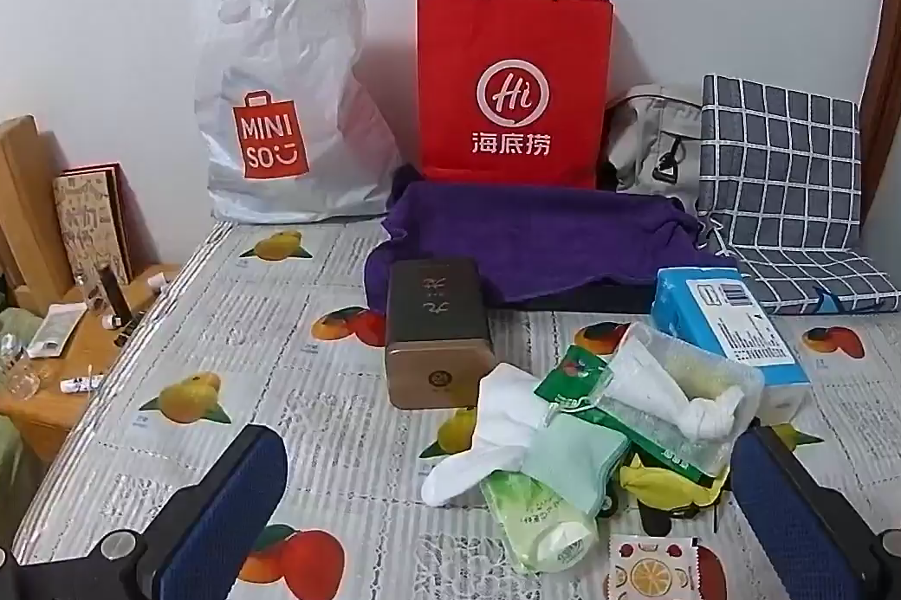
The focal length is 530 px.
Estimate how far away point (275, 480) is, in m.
0.096
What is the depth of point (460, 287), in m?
0.440
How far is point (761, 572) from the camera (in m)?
0.293
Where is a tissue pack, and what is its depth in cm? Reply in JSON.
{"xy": [728, 327], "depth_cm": 42.1}
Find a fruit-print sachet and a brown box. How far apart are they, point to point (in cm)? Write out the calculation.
Fruit-print sachet: pixel (650, 578), depth ≈ 29.0 cm
Brown box: pixel (433, 336), depth ≈ 38.8 cm
Offset in the image plane ≈ 20.6 cm
Depth offset = 38.8 − 29.0 = 9.8 cm
Straight-line distance = √(offset in the image plane² + depth offset²) = √(20.6² + 9.8²) = 22.8 cm
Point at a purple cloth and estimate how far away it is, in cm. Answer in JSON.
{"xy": [537, 232], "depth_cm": 63.5}
